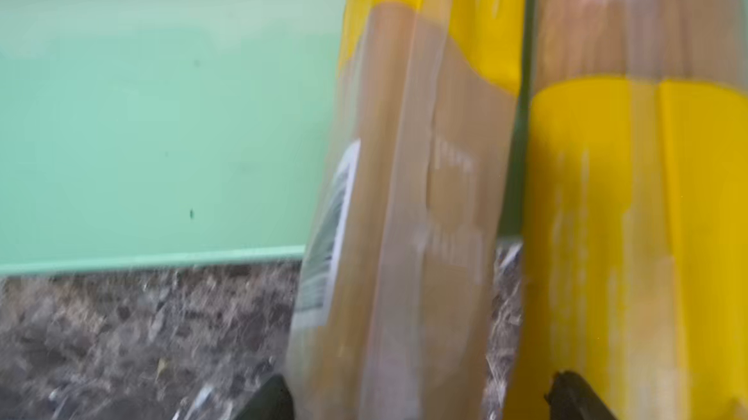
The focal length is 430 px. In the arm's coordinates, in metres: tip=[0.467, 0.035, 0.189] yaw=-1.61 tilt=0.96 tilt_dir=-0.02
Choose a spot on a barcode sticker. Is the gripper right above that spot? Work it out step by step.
Barcode sticker: at (316, 282)
Where the gripper would land: (416, 395)
Gap right in the picture: about -0.021 m
Gap up in the picture: about 0.021 m
Picture right, in the arm's axes = (cos(yaw), sin(yaw)) = (cos(-1.61), sin(-1.61)) = (-0.039, -0.999)
Picture up, in the arm's axes = (-sin(yaw), cos(yaw)) = (0.999, -0.039)
Move = gap right * picture right + gap up * picture up = -0.021 * (-0.039, -0.999) + 0.021 * (0.999, -0.039) = (0.022, 0.020) m
Target = tip + move = (0.467, 0.035) + (0.022, 0.020) = (0.489, 0.055) m
Length of the move = sqrt(0.022^2 + 0.020^2) = 0.030 m
Lined up (within 0.02 m)? 0.030 >= 0.02, so no
